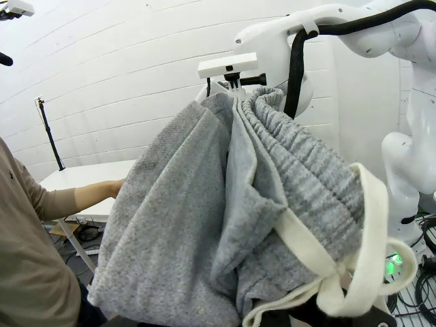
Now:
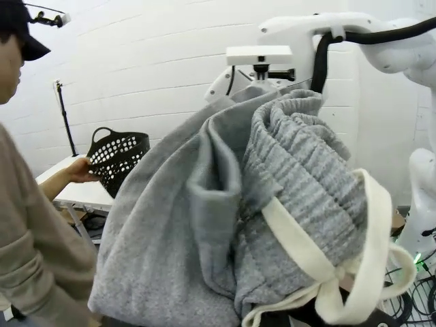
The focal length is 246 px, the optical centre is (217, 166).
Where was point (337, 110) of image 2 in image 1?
[315, 102]
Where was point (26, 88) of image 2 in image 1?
[11, 106]
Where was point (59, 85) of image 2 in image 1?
[41, 102]
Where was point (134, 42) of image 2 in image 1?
[109, 53]
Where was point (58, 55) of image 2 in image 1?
[39, 72]
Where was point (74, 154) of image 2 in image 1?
[61, 168]
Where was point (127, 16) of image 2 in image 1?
[101, 28]
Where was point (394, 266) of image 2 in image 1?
hidden
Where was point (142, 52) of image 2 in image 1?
[118, 62]
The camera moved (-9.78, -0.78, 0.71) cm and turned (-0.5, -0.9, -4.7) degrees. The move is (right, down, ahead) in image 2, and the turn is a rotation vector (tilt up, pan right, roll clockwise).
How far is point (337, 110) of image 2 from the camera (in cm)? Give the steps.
Match in image 1: (315, 102)
Lens distortion: too large to triangulate
Depth ≈ 151.9 cm
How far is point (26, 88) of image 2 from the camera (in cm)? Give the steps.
Match in image 1: (11, 106)
Lens distortion: too large to triangulate
Depth ≈ 181.6 cm
